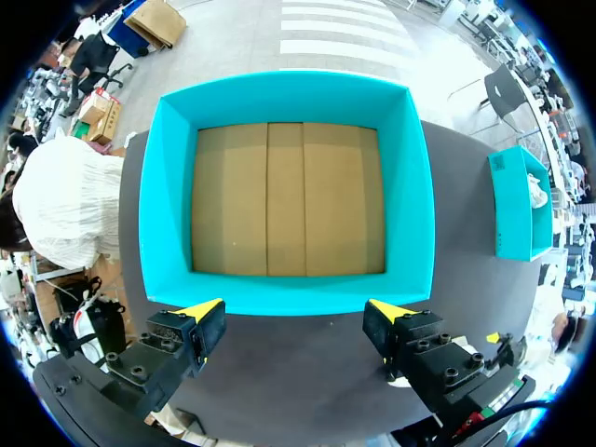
estimated 3D distance, pixel (272,142) to pixel (345,317) (cm): 35.2
estimated 3D distance, pixel (370,384) to pixel (302,155) (cm): 53.5
estimated 3D distance, pixel (379,310) to pixel (417,374) (cm): 4.5
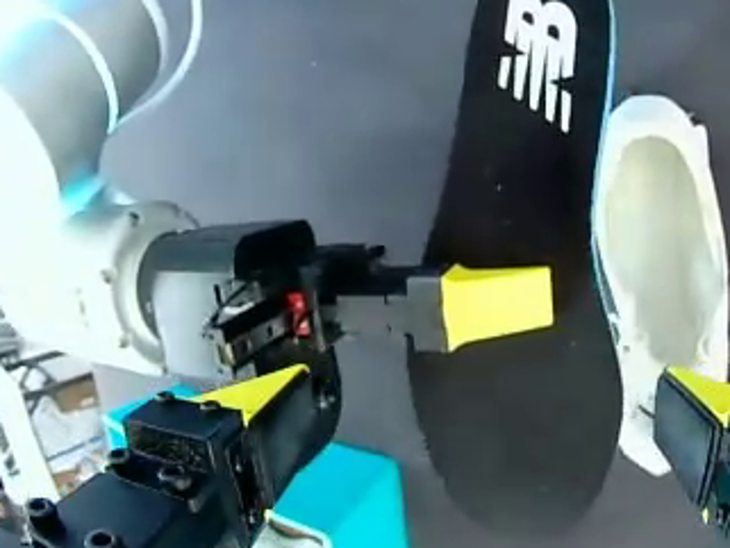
estimated 3D distance, pixel (328,160) to pixel (672,305) (cm): 33.1
estimated 3D distance, pixel (235,14) to pixel (419,501) (cm): 58.3
estimated 3D distance, pixel (212,53) to pixel (621,310) (cm): 52.1
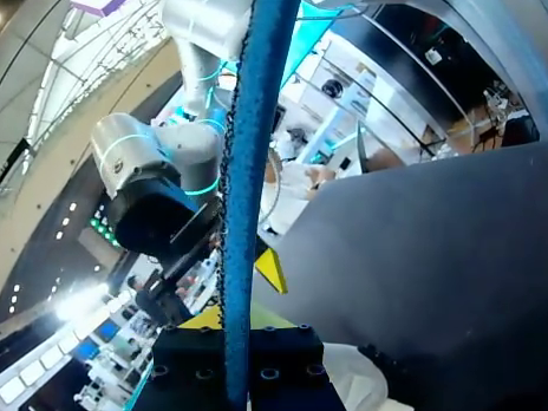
estimated 3D distance, pixel (163,229) to pixel (330,72) (cm): 384.3
estimated 3D distance, pixel (237,23) to pixel (307,32) (cm): 118.5
estimated 3D distance, pixel (417,312) to pixel (261,59) (cm): 29.5
